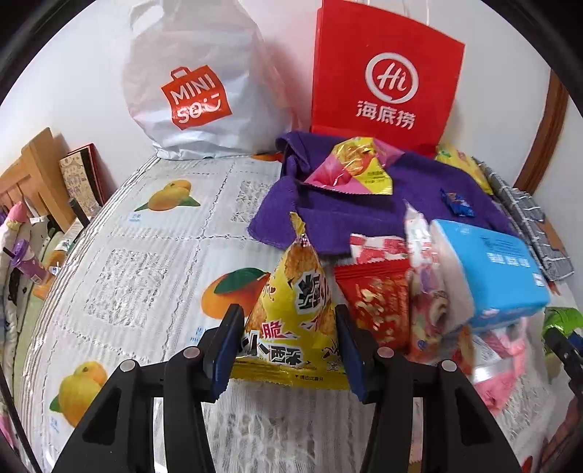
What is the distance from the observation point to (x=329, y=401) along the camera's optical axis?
11.5cm

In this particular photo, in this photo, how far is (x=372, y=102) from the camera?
264mm

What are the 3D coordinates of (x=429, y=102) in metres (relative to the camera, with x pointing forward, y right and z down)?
(0.238, 0.222, -0.234)

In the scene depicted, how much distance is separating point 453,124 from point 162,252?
1.937 feet

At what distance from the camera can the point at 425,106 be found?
24.6cm

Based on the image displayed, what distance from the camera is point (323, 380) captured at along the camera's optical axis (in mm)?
94

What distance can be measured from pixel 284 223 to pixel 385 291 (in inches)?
3.47

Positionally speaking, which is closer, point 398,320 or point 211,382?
point 211,382

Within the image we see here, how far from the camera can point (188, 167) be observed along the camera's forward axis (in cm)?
29.5

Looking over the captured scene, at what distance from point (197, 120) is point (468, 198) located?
0.443m

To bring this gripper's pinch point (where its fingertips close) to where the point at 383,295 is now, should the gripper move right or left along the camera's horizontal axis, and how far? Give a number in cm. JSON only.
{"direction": "right", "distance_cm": 6.0}

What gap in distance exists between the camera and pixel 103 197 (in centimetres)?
49.8

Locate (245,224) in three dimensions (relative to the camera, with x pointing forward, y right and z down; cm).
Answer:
(21.4, -4.1, -2.7)

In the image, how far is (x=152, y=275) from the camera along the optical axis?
0.169m

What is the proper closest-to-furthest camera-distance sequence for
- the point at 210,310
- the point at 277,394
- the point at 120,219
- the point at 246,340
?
the point at 246,340 → the point at 277,394 → the point at 210,310 → the point at 120,219

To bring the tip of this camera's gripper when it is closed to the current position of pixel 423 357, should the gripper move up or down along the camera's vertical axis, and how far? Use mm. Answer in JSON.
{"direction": "down", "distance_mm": 34}

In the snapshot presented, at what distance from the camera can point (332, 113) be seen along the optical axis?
11.37 inches

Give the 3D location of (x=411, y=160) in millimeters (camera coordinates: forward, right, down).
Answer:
(310, 207, -154)

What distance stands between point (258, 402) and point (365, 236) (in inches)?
5.66

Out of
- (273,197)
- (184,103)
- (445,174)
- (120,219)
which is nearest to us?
(273,197)

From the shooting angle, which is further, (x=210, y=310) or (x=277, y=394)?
(x=210, y=310)

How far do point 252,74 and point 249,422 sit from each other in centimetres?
34.8

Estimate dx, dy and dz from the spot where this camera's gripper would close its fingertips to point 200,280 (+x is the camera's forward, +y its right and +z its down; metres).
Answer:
(0.040, -0.070, -0.012)

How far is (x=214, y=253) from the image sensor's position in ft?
0.620

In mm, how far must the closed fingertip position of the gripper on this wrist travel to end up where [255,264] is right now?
64

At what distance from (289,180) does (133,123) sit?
470 millimetres

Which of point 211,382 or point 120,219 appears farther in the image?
point 120,219
